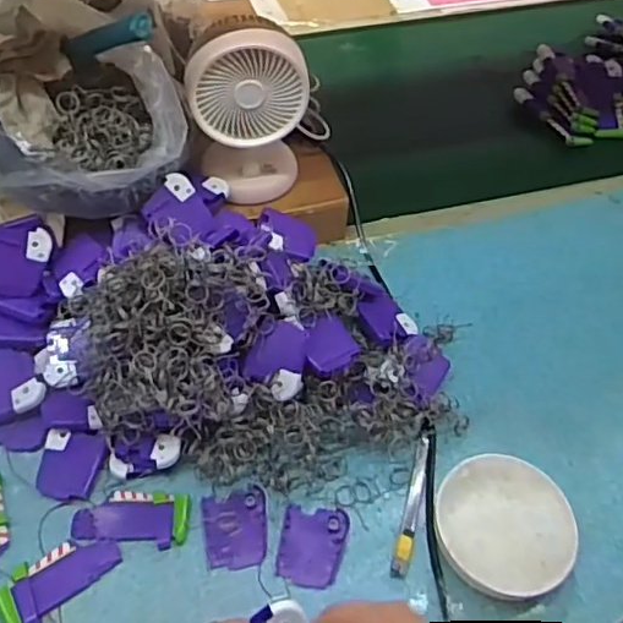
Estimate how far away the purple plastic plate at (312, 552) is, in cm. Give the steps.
Endpoints: (319, 508), (304, 588)
Real span ≈ 6.5 cm
Apparent span = sqrt((319 - 304)^2 + (588 - 508)^2) = 81 px
Focal length ≈ 700 px
Distance from the camera = focal length * real span / apparent span = 700 * 6.5 / 81 = 56.2 cm
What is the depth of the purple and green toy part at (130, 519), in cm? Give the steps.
Endpoints: (74, 515), (188, 525)
Real span ≈ 9.3 cm
Apparent span = sqrt((188 - 74)^2 + (525 - 515)^2) = 114 px
Distance from the camera = focal length * real span / apparent span = 700 * 9.3 / 114 = 57.1 cm
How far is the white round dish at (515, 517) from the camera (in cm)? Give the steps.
Endpoints: (508, 455), (508, 600)
Real span ≈ 11.4 cm
Apparent span = 600 - 455 = 145 px
Distance from the camera = focal length * real span / apparent span = 700 * 11.4 / 145 = 55.0 cm
